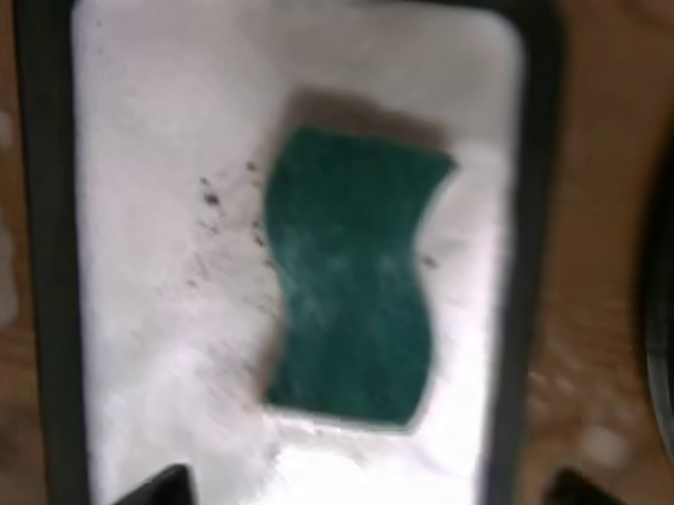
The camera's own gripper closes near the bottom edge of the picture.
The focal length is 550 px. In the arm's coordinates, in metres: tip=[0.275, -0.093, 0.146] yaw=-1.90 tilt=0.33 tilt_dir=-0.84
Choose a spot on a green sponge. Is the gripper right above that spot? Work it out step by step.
Green sponge: at (352, 277)
Going straight down, the gripper lands at: (319, 336)
Offset right in the picture ≈ 0.013 m
Offset up in the picture ≈ 0.023 m
Picture right, in the arm's axes = (cos(yaw), sin(yaw)) = (cos(-1.90), sin(-1.90)) = (-0.323, -0.946)
Picture up, in the arm's axes = (-sin(yaw), cos(yaw)) = (0.946, -0.323)
Move = offset right × picture right + offset up × picture up = 0.013 × (-0.323, -0.946) + 0.023 × (0.946, -0.323) = (0.018, -0.020) m
New position = tip + move = (0.275, -0.093) + (0.018, -0.020) = (0.293, -0.113) m
Distance to move = √(0.018² + (-0.020)²) = 0.027 m
Lined up (within 0.02 m)? 0.027 ≥ 0.02, so no
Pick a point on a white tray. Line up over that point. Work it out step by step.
White tray: at (168, 338)
Going straight down, the gripper lands at: (319, 336)
Offset right in the picture ≈ -0.060 m
Offset up in the picture ≈ -0.004 m
Picture right, in the arm's axes = (cos(yaw), sin(yaw)) = (cos(-1.90), sin(-1.90)) = (-0.323, -0.946)
Picture up, in the arm's axes = (-sin(yaw), cos(yaw)) = (0.946, -0.323)
Move = offset right × picture right + offset up × picture up = -0.060 × (-0.323, -0.946) + (-0.004) × (0.946, -0.323) = (0.016, 0.058) m
New position = tip + move = (0.275, -0.093) + (0.016, 0.058) = (0.291, -0.035) m
Distance to move = √(0.016² + 0.058²) = 0.060 m
Already lined up (within 0.02 m)? 0.060 ≥ 0.02, so no
